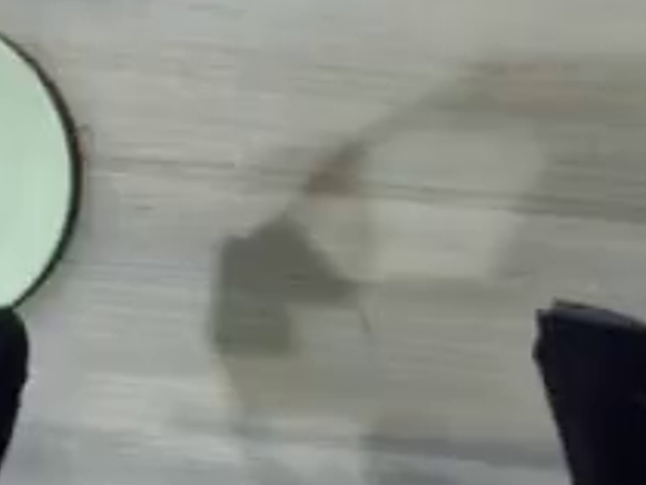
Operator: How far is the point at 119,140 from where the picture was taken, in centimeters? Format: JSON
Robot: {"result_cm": 39.5}
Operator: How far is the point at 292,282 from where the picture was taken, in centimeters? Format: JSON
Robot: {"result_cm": 39.4}
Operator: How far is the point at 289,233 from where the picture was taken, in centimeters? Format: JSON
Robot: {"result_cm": 39.3}
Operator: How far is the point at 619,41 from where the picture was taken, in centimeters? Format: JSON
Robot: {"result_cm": 38.3}
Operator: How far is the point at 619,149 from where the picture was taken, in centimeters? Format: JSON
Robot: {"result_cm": 38.5}
